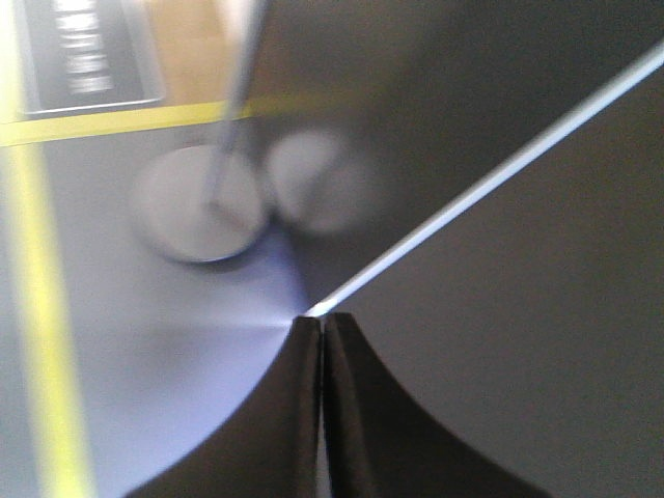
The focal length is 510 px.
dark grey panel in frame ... 1
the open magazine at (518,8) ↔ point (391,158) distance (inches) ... not in this picture
